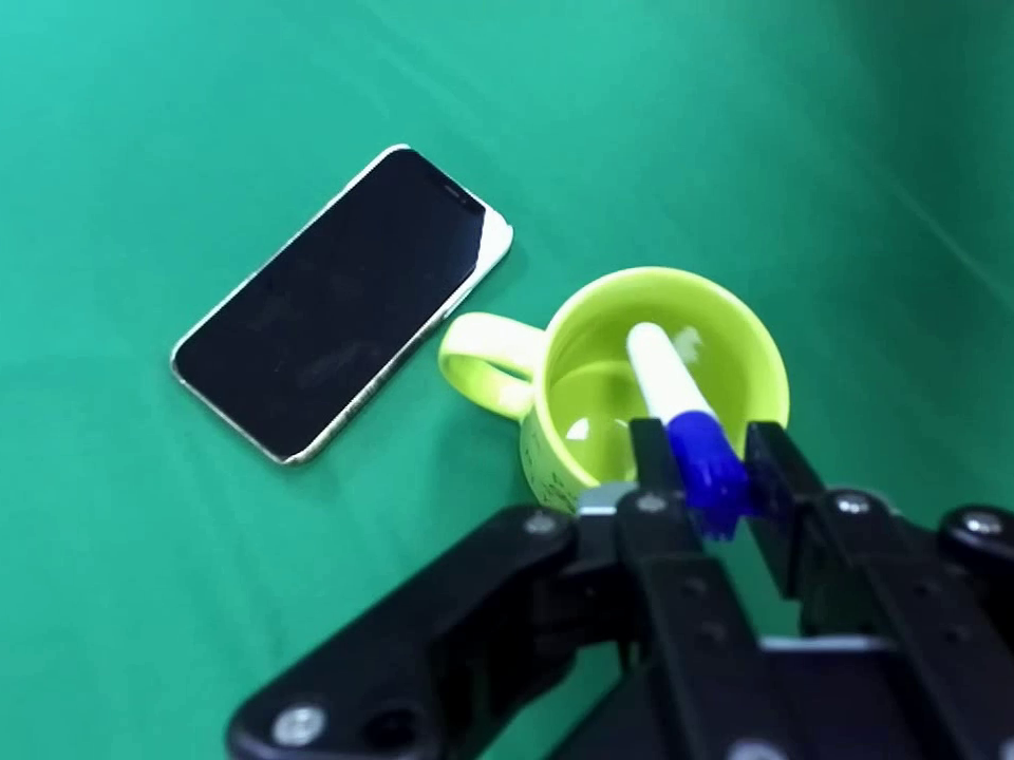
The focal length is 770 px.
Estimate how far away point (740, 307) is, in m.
0.26
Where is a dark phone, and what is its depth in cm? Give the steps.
Location: (293, 352)
Endpoints: (226, 418), (456, 182)
Size in the image = √((456 - 226)² + (418 - 182)²) = 330 px
True size ≈ 14.6 cm
Depth = focal length × true size / size in the image = 770 × 14.6 / 330 = 34.1 cm
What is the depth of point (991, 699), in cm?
7.6
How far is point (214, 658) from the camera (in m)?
0.30
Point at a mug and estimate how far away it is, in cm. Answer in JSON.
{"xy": [546, 376], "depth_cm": 25.2}
